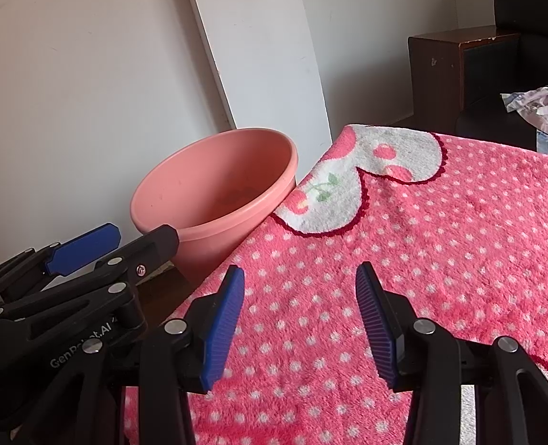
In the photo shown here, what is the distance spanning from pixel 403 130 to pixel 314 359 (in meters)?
0.305

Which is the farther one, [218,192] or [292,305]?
[218,192]

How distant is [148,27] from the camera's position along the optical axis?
0.609 m

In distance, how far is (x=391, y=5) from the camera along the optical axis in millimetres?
910

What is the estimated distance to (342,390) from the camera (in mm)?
162

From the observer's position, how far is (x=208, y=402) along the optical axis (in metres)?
0.174

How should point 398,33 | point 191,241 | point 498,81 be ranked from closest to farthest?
point 191,241 < point 498,81 < point 398,33

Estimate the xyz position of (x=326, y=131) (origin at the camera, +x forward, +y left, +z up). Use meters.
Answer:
(0.870, -0.160, 0.282)

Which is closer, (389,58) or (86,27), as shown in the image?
(86,27)

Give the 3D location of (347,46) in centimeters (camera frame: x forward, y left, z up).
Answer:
(96.8, -27.6, 67.9)

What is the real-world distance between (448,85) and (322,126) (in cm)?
40.0

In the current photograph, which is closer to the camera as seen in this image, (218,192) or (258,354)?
(258,354)

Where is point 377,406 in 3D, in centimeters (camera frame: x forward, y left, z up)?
(14.7, -6.0, -11.5)

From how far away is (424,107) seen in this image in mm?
753

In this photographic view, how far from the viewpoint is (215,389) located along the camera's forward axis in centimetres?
18.1

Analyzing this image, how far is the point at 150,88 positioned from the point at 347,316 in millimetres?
779

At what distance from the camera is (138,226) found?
12.05 inches

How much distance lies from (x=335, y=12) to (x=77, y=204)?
1.124 m

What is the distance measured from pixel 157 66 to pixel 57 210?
558mm

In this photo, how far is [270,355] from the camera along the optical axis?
0.196 m

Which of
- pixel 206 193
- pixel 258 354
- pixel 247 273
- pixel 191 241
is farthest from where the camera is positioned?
pixel 206 193

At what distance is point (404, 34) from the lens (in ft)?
3.322

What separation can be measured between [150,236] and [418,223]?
0.718ft
